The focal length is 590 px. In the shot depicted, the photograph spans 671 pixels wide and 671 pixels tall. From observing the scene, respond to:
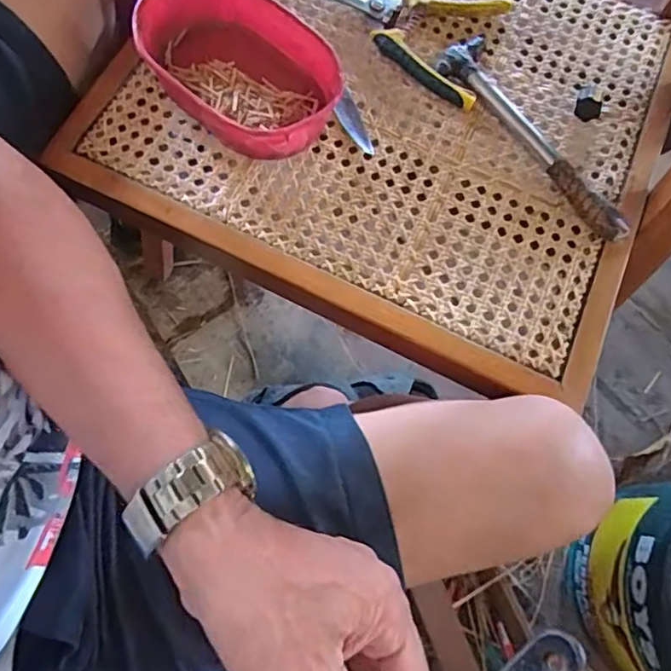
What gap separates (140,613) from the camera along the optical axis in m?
0.403

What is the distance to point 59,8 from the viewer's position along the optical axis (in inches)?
19.79

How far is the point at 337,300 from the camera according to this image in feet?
1.586

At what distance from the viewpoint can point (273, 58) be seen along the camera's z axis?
53.1cm

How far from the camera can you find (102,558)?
1.284 ft

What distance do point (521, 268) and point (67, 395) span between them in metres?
0.363

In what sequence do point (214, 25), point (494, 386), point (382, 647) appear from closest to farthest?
point (382, 647), point (494, 386), point (214, 25)

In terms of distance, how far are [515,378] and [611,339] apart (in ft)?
1.889

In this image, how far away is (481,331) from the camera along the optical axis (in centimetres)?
48.4

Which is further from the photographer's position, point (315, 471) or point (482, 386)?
point (482, 386)

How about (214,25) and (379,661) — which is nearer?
(379,661)

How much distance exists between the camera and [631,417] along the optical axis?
933mm

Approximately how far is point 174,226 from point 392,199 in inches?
7.48

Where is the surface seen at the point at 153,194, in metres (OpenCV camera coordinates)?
(-0.158, -0.124, 0.502)

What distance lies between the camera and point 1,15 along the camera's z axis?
45.8 cm

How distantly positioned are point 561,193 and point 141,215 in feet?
1.206

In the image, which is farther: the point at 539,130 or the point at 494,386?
the point at 539,130

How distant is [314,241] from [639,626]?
54.8 centimetres

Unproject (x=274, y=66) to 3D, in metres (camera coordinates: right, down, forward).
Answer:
(-0.058, -0.255, 0.528)

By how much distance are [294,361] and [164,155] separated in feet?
1.553

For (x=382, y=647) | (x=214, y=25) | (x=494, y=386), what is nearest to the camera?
(x=382, y=647)

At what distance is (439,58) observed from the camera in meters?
0.530

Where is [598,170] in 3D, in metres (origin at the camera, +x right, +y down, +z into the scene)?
(0.242, -0.152, 0.520)
